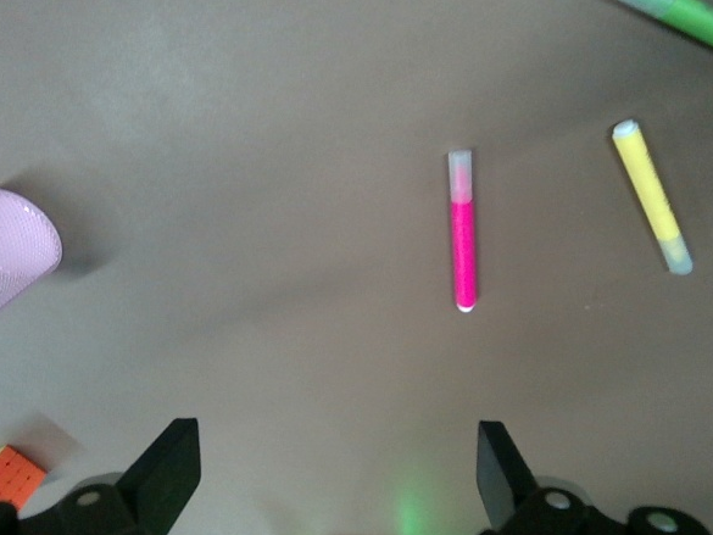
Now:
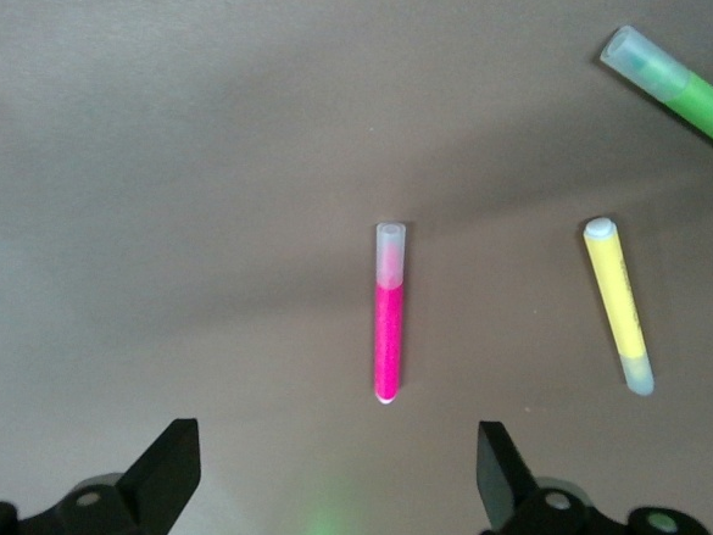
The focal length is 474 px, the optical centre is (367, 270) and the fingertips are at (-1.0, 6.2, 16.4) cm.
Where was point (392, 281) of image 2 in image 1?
[464, 197]
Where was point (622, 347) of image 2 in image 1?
[658, 232]
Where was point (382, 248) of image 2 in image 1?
[453, 171]
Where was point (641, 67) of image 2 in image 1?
out of view
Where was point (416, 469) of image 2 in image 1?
[498, 377]
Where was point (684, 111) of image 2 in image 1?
[676, 22]
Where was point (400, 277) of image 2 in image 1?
[470, 193]
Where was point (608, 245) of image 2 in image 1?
[633, 140]
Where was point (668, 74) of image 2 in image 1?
out of view
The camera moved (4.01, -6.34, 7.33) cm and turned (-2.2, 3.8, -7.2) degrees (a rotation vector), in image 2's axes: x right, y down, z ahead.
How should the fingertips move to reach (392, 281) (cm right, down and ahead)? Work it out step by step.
Same point in image 1: (464, 197)
Lens distortion: small
With the camera's turn undone = (464, 197) rotated by (2.2, -3.8, 7.2) degrees = (442, 190)
Parallax in y = 190 - 281 = -91 px
Pixels from centre = 190 - 270 = -80 px
Depth = (focal length × move down - pixels from centre × move ahead) / parallax = (474 × (-6.34) - (-80) × 7.33) / (-91) = (-3005.16 - (-586.4)) / (-91) = -2418.76 / (-91) = 26.6 cm
Right of the camera = (x - centre x) × depth / focal length = (392 - 367) × 26.6 / 474 = 1.4 cm
Down from the camera = (y - centre y) × depth / focal length = (281 - 270) × 26.6 / 474 = 0.6 cm
Offset = (right, down, depth) - fingertips = (1.4, 0.6, 26.6) - (-1.0, 6.2, 16.4) = (2.4, -5.6, 10.2) cm
Would the fingertips close on that exact spot? no
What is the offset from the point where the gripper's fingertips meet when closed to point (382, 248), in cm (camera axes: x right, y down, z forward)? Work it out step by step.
Same point in image 1: (453, 171)
Lens distortion: small
With the camera's turn undone = (453, 171) rotated by (2.2, -3.8, 7.2) degrees = (434, 163)
Parallax in y = 163 - 248 = -85 px
Pixels from centre = 163 - 270 = -107 px
Depth = (focal length × move down - pixels from centre × move ahead) / parallax = (474 × (-6.34) - (-107) × 7.33) / (-85) = (-3005.16 - (-784.31)) / (-85) = -2220.85 / (-85) = 26.1 cm
Right of the camera = (x - centre x) × depth / focal length = (382 - 367) × 26.1 / 474 = 0.8 cm
Down from the camera = (y - centre y) × depth / focal length = (248 - 270) × 26.1 / 474 = -1.2 cm
Offset = (right, down, depth) - fingertips = (0.8, -1.2, 26.1) - (-1.0, 6.2, 16.4) = (1.8, -7.4, 9.7) cm
Would the fingertips close on that exact spot? no
